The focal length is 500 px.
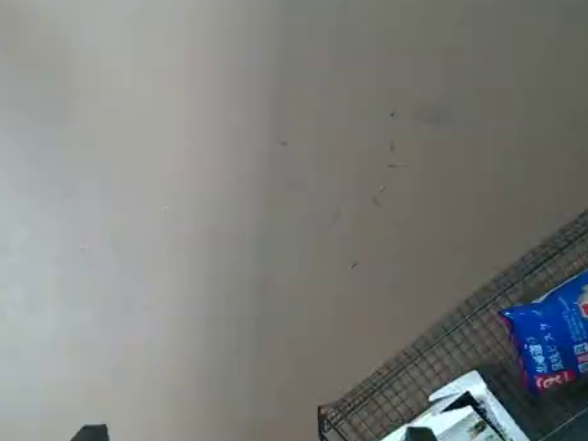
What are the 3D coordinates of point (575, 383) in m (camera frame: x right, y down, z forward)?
(0.314, 0.182, 0.546)

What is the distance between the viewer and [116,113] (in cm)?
56.7

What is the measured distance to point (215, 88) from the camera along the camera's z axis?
56.1 centimetres

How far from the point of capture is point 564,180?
54.9 cm

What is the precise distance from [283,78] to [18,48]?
0.984ft

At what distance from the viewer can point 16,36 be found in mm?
568

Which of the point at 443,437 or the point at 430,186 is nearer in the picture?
the point at 443,437

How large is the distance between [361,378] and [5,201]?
0.462m

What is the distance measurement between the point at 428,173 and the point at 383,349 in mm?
205

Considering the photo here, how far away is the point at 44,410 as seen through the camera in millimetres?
590

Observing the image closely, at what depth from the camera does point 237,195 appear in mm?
566

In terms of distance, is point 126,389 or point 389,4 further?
point 126,389

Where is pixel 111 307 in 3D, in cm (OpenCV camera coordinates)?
(-21.4, 10.2, 58.0)

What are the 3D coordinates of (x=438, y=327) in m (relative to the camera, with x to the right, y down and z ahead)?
(0.164, 0.122, 0.563)

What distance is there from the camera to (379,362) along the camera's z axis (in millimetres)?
568

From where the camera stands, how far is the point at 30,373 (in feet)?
1.931

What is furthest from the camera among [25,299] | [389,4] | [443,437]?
[25,299]

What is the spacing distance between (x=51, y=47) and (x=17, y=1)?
6.1 centimetres

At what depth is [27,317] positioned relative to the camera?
23.03 inches

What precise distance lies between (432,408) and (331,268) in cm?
19.3

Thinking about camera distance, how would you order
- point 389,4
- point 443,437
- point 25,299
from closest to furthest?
point 443,437 → point 389,4 → point 25,299

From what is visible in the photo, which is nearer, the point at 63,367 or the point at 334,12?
the point at 334,12

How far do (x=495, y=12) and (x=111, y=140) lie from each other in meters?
0.438
